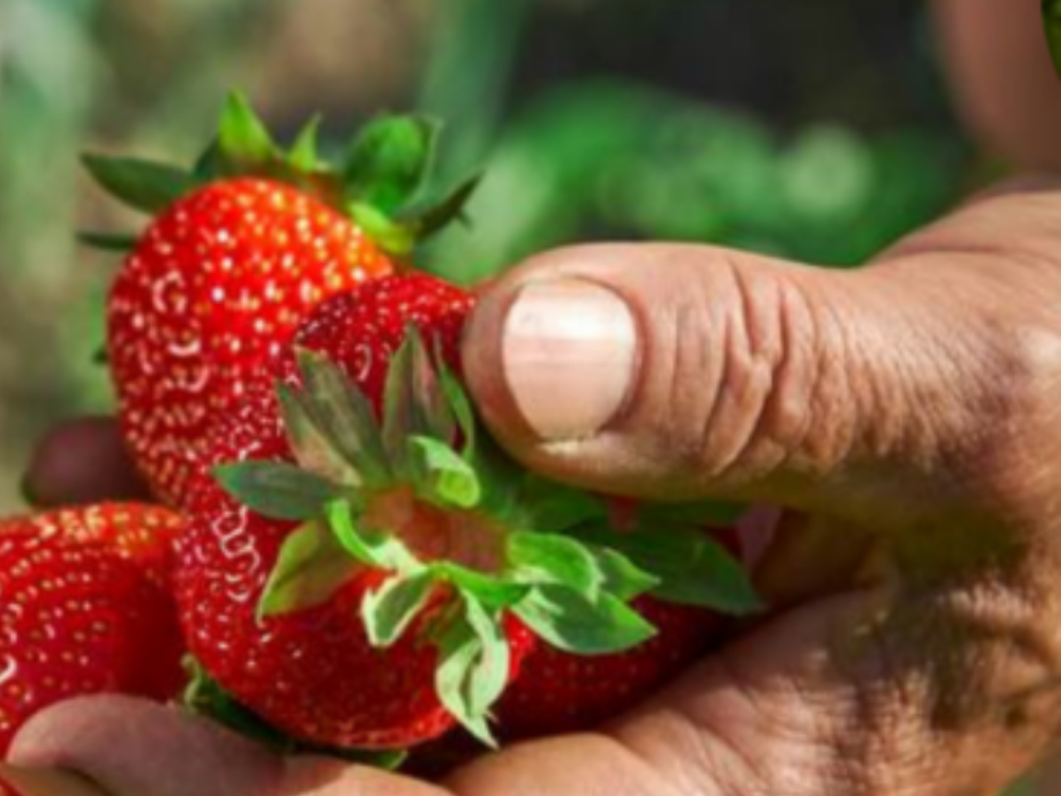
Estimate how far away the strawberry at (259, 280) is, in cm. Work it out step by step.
Endpoints: (122, 437), (434, 125)
Actual size ≈ 4.4 cm
Apparent size = √((434 - 122)² + (437 - 125)²) = 441 px
Focal length ≈ 5950 px
Depth = focal length · actual size / apparent size = 5950 · 4.4 / 441 = 59.4 cm
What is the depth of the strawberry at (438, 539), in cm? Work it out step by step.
Endpoints: (285, 346), (682, 670)
Actual size ≈ 4.6 cm
Apparent size = √((682 - 285)² + (670 - 346)²) = 512 px
Depth = focal length · actual size / apparent size = 5950 · 4.6 / 512 = 53.5 cm
